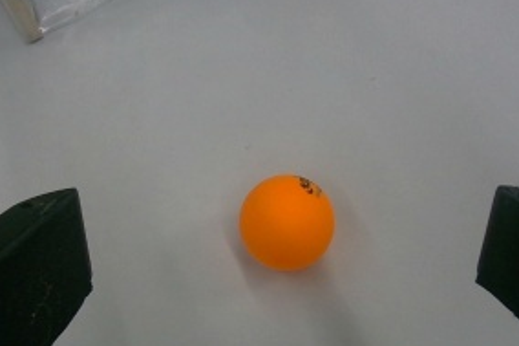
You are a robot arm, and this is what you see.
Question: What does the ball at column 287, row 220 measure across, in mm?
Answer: That'd be about 39 mm.

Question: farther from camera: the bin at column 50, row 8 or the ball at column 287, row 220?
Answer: Looks like the bin.

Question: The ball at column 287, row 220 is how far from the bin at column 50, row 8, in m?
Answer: It's about 0.223 m.

